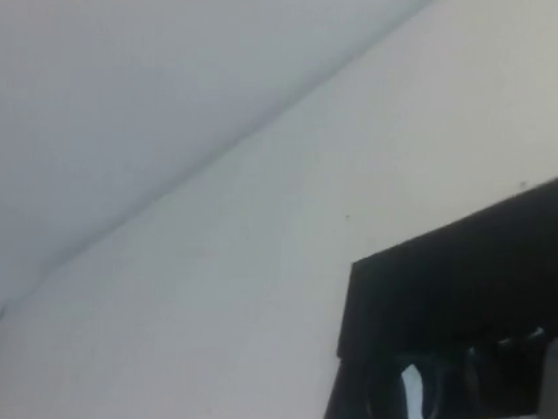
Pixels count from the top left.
Input: Of the two, pixel column 230, row 36 and pixel column 351, row 147, which one is farther back? Use a full sentence.
Output: Depth comparison of pixel column 230, row 36 and pixel column 351, row 147: the farther is pixel column 230, row 36.
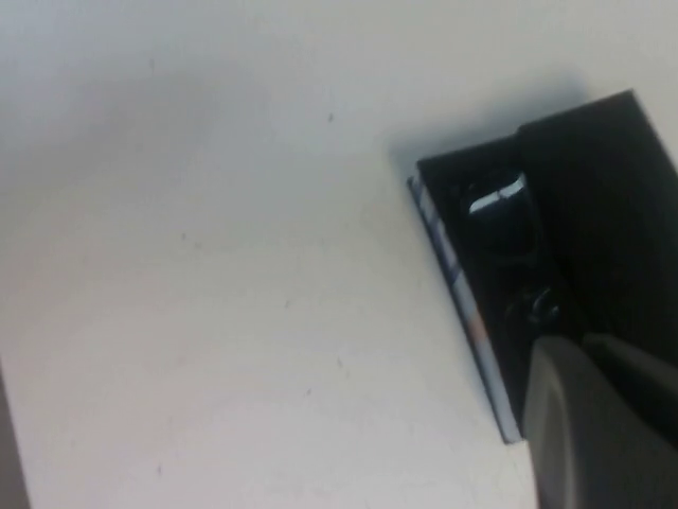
Input: Of the two, pixel column 543, row 378 and the case at column 458, row 278, which one is farther back? Use a full sentence.
Output: Depth comparison of pixel column 543, row 378 and the case at column 458, row 278: the farther is the case at column 458, row 278.
